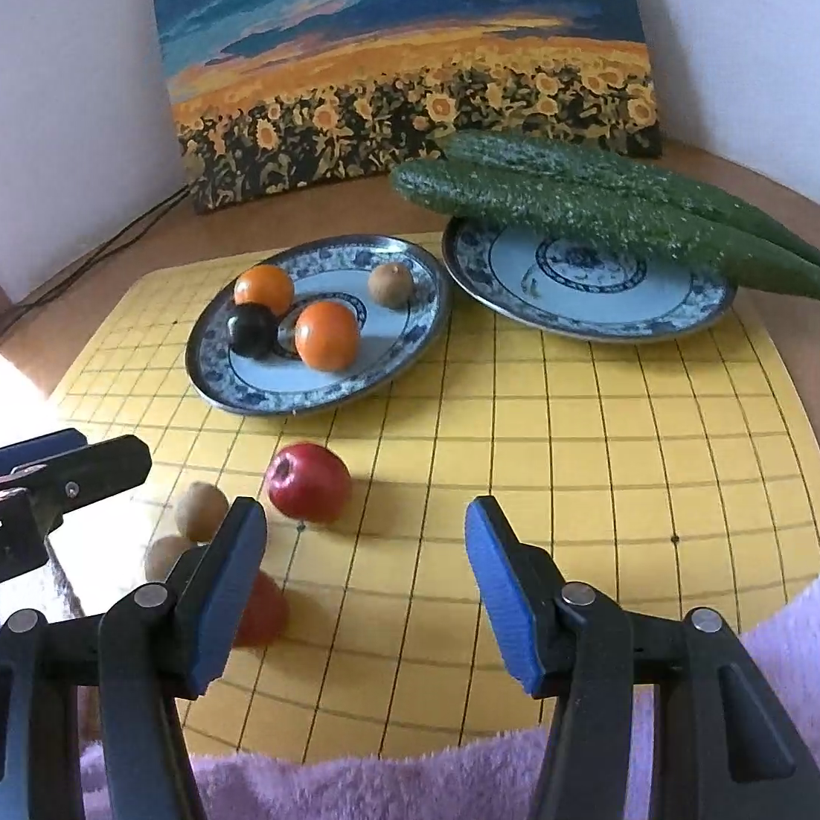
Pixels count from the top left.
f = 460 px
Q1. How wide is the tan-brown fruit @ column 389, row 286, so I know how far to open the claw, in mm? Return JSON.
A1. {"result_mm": 23}

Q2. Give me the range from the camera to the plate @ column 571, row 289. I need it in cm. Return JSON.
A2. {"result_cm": 22.2}

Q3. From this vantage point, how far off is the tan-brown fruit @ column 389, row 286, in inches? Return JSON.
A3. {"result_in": 9.0}

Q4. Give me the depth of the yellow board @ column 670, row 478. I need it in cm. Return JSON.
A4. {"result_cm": 14.6}

